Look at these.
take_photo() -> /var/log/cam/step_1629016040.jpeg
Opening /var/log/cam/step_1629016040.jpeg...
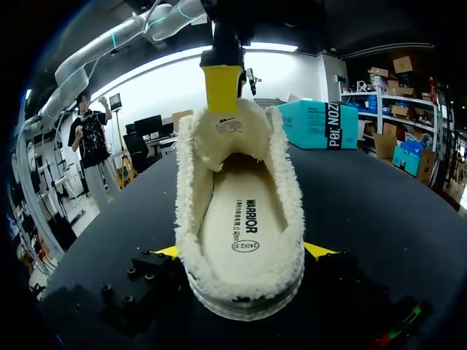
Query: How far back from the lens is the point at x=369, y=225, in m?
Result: 0.12 metres
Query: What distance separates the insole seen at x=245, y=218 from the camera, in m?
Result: 0.11 metres
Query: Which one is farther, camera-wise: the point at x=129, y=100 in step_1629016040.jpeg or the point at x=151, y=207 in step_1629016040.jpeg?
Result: the point at x=129, y=100 in step_1629016040.jpeg
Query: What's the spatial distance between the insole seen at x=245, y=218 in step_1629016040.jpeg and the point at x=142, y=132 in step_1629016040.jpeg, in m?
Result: 3.35 metres
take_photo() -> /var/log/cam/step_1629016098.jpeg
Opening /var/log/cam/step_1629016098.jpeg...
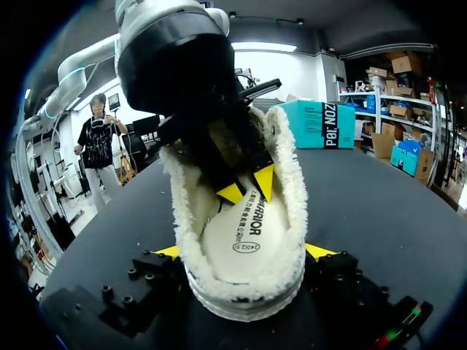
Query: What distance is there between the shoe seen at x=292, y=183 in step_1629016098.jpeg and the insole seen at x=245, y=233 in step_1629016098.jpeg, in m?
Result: 0.04 metres
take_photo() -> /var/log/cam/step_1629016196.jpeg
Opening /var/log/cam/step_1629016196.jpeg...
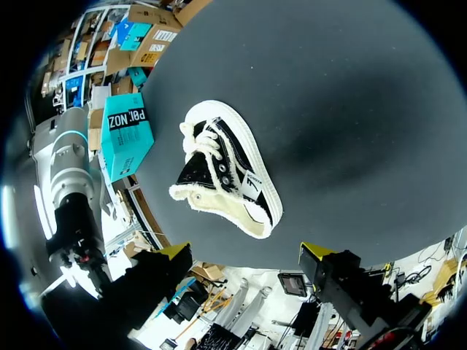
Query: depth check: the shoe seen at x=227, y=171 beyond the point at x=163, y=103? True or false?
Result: false
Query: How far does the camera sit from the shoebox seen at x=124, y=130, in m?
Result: 0.34 metres
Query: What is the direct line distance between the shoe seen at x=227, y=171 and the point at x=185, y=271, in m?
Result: 0.14 metres
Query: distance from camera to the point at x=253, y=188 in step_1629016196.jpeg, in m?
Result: 0.22 metres
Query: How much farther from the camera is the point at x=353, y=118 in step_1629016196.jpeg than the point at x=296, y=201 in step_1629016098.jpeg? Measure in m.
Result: 0.07 metres
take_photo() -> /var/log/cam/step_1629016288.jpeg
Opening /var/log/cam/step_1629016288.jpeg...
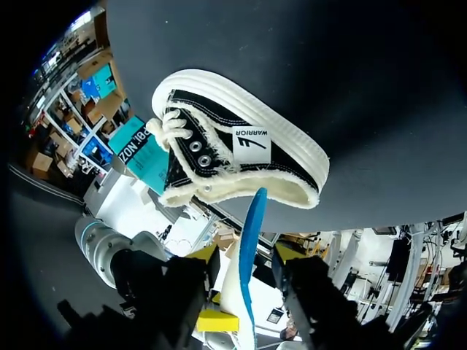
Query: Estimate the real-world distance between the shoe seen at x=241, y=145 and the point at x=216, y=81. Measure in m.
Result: 0.08 metres
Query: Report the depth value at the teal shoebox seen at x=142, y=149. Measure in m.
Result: 0.40 metres
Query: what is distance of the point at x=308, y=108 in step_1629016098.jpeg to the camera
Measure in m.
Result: 0.36 metres
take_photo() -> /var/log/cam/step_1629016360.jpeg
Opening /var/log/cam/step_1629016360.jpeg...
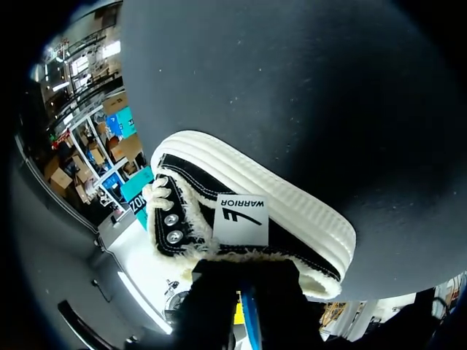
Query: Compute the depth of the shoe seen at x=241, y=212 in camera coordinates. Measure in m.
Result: 0.10 metres
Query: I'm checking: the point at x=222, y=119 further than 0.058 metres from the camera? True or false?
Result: true
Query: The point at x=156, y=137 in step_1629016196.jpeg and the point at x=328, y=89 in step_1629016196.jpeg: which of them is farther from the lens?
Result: the point at x=156, y=137 in step_1629016196.jpeg
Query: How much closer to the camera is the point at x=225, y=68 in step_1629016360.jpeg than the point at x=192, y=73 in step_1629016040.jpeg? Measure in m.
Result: 2.48 metres
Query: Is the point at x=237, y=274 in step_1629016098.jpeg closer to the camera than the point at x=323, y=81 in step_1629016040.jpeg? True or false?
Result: true
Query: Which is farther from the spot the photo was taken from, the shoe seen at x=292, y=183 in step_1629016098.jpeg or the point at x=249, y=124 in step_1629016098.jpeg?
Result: the point at x=249, y=124 in step_1629016098.jpeg
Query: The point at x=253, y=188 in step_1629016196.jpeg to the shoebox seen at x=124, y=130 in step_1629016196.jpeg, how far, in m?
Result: 0.43 metres
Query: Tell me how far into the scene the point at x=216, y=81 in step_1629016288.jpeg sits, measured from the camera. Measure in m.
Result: 0.13 metres
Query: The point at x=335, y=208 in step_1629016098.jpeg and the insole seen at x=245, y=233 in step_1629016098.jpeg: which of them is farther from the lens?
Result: the point at x=335, y=208 in step_1629016098.jpeg
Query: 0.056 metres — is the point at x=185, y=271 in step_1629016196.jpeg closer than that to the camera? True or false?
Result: false
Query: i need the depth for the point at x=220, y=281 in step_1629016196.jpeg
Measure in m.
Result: 2.25 metres
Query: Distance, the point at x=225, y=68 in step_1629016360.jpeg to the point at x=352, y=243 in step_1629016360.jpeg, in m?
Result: 0.15 metres
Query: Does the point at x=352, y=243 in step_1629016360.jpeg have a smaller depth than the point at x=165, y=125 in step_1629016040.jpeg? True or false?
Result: true
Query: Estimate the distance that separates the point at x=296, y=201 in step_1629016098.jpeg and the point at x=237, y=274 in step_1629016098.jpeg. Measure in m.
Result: 0.05 metres
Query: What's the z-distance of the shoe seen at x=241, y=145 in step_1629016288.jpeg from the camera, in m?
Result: 0.13 metres
